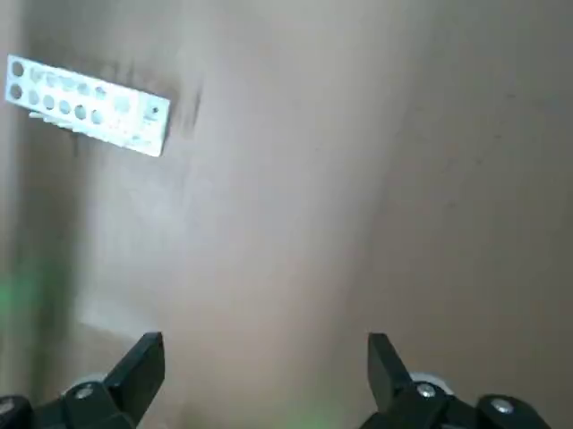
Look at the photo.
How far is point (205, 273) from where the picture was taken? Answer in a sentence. From the lens, point (205, 273) is about 64.1cm away.
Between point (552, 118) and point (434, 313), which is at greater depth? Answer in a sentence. Looking at point (552, 118) and point (434, 313), the one further back is point (434, 313).
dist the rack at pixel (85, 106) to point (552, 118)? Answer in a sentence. The straight-line distance between the rack at pixel (85, 106) and point (552, 118) is 67.9cm.
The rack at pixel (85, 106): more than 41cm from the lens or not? Yes.
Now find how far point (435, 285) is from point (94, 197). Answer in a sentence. Point (435, 285) lies at a distance from point (94, 197) of about 63.3cm.
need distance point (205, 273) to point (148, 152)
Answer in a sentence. In the real scene, point (205, 273) and point (148, 152) are separated by 24.1cm, point to point.
